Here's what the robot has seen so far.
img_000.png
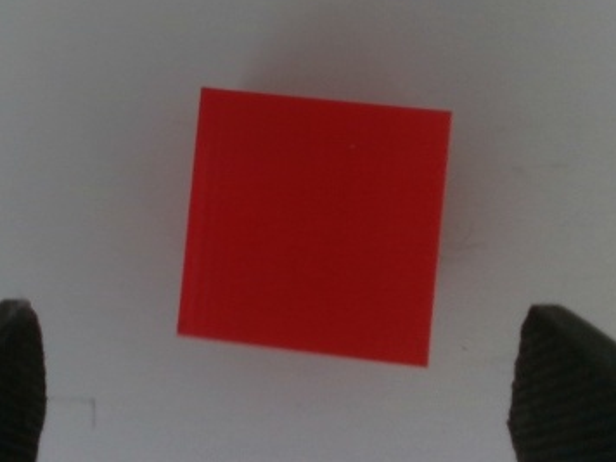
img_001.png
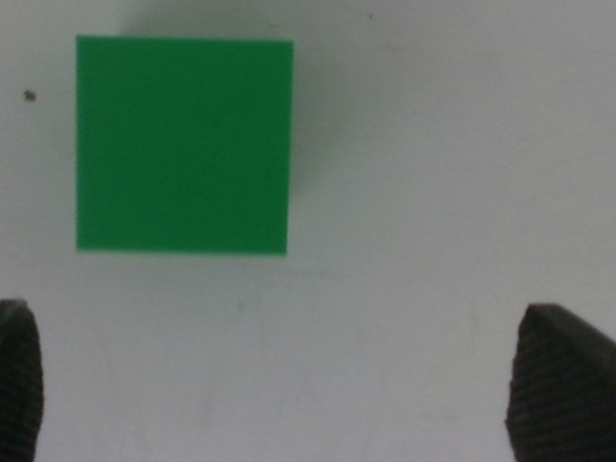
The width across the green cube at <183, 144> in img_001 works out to 0.050 m.
